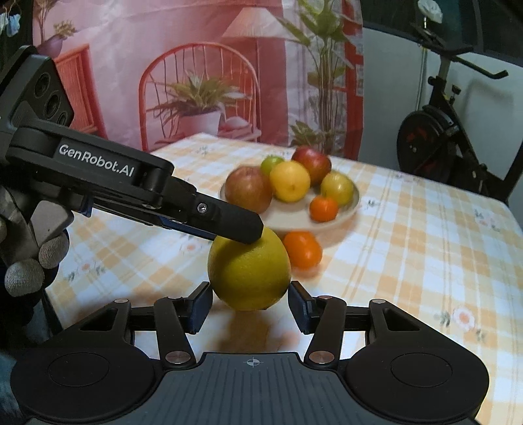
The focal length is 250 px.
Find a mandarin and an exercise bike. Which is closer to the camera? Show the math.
Mandarin: at (302, 250), depth ~ 22.9 cm
Exercise bike: at (441, 131), depth ~ 84.7 cm
Depths: 22.9 < 84.7
Closer to the camera: mandarin
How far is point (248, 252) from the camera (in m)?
0.132
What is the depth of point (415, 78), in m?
1.080
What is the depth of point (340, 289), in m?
0.217
